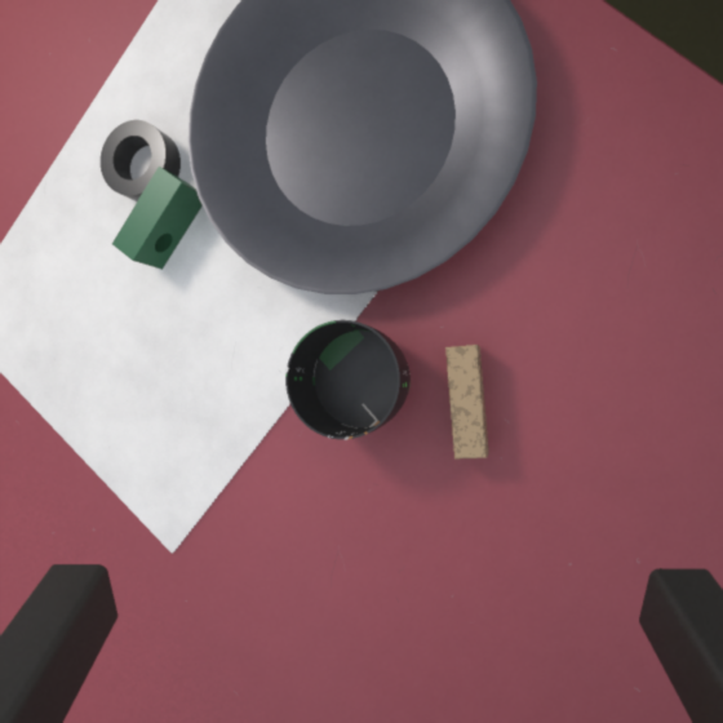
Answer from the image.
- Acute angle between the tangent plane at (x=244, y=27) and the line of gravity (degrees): 63
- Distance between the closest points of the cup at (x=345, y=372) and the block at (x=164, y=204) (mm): 136
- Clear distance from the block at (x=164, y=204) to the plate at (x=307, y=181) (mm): 5
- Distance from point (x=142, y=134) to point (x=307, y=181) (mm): 126
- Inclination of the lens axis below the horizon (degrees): 75
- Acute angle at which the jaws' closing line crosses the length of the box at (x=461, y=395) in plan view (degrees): 86
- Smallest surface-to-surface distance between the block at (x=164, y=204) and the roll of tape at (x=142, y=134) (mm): 7
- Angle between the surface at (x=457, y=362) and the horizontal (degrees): 0
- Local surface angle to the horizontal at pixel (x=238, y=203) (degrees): 26
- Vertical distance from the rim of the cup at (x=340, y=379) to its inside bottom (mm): 42
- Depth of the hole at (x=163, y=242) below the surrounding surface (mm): 7
